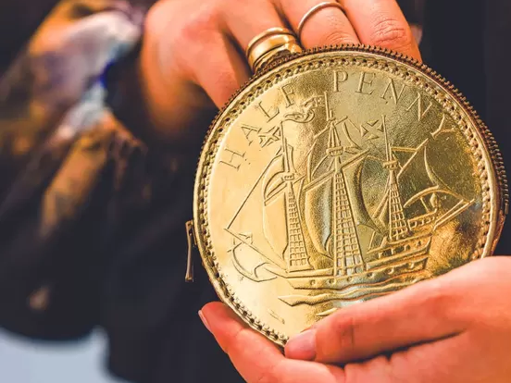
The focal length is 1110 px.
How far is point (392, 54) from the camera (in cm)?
40.7
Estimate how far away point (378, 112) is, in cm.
41.1
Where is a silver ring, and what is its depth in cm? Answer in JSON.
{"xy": [314, 11], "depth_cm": 42.2}
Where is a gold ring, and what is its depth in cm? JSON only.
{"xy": [270, 47], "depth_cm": 43.1}
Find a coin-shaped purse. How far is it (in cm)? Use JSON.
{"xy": [342, 185], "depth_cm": 41.0}
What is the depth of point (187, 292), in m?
0.545
